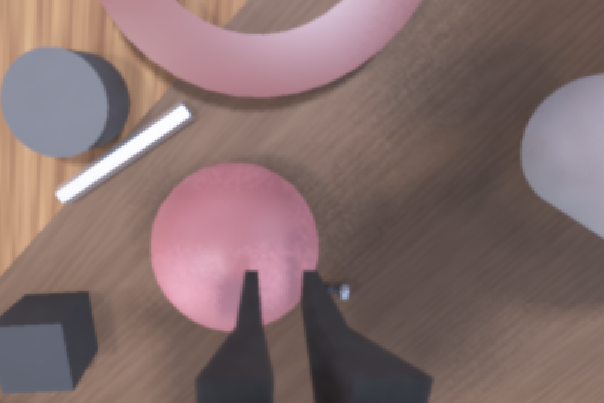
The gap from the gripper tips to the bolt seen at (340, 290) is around 0.085 m.
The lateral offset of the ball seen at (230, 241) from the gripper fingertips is 0.012 m left.
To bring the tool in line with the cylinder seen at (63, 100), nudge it left.
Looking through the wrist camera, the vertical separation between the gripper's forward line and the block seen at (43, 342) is 0.059 m down.
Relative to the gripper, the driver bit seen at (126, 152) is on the left.
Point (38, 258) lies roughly 0.128 m from the fingertips.
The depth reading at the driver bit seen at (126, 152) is 0.177 m.
